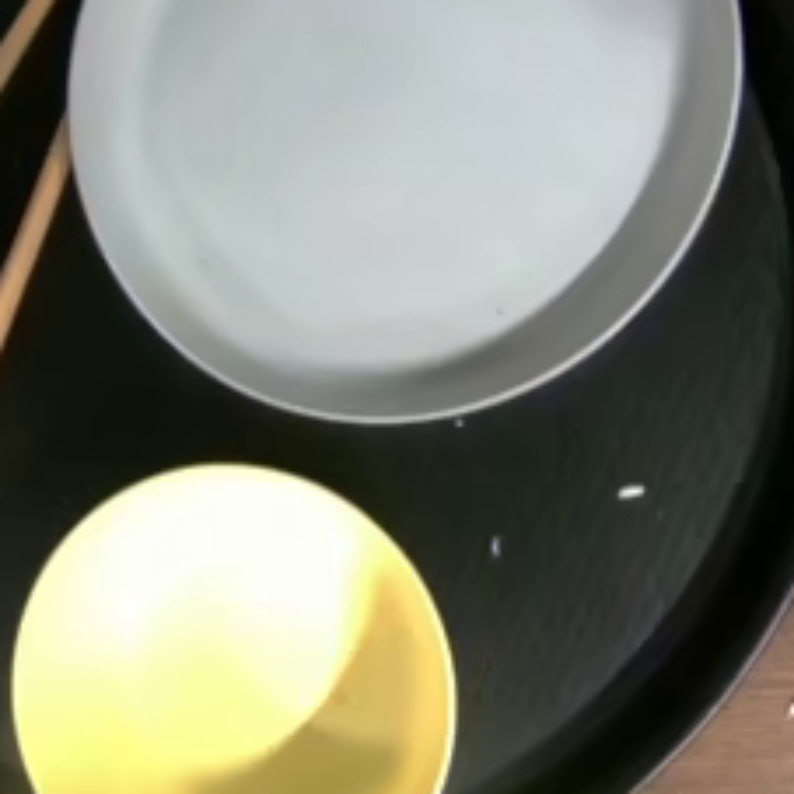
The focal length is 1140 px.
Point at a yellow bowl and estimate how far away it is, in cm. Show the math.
Location: (236, 687)
Opposite edges: (12, 697), (452, 697)
Apparent size = 452 - 12 = 440 px
True size ≈ 11.8 cm
Depth = focal length · true size / apparent size = 1140 · 11.8 / 440 = 30.6 cm
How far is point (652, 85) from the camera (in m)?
0.308
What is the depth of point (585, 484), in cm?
31.6
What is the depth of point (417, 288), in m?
0.324
